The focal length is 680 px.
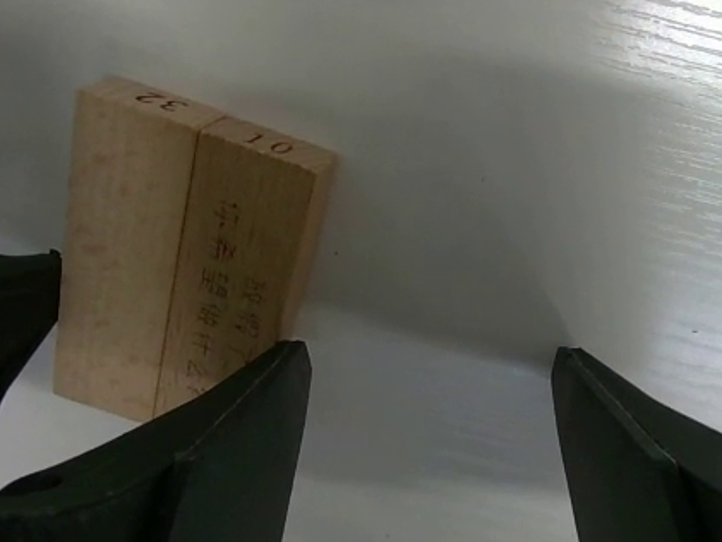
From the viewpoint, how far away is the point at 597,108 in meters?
0.124

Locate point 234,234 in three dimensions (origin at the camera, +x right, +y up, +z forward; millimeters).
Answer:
(-25, 7, 139)

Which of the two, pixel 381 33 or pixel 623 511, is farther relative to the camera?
pixel 381 33

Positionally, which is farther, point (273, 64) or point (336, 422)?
point (336, 422)

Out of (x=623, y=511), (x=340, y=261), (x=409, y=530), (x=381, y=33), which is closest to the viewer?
(x=623, y=511)

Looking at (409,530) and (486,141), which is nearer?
(486,141)

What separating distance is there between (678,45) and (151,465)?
4.31 inches

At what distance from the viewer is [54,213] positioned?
0.163 m

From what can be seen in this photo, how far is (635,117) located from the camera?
123mm

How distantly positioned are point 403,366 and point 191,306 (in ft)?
0.160

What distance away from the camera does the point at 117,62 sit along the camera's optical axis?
14.4cm

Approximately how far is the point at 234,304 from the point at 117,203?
0.102ft

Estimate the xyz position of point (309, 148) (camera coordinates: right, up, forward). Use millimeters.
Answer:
(-10, 25, 138)

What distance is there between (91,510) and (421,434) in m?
0.108

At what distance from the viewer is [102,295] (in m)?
0.153

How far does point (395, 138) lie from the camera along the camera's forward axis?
0.136 m

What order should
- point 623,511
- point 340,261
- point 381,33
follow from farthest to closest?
point 340,261, point 381,33, point 623,511

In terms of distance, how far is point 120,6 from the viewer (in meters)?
0.140

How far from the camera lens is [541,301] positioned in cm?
14.2

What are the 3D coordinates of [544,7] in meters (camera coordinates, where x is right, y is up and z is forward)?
(0.034, 0.048, 0.120)

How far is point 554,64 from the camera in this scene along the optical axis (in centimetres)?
12.3

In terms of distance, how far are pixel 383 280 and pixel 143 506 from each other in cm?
8.5

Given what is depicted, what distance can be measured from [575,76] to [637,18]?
1.5 centimetres
